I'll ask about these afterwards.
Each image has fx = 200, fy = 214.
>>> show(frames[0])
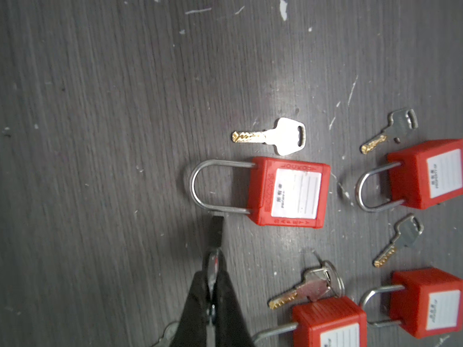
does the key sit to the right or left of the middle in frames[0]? right
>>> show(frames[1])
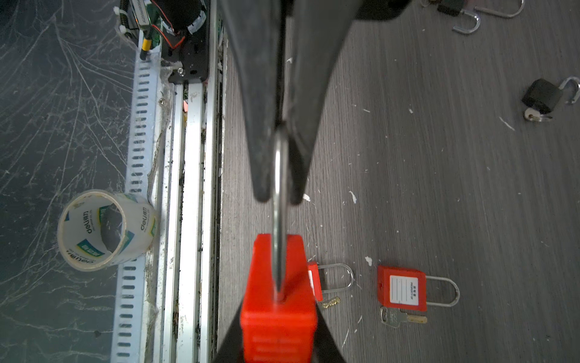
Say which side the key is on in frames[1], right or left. right
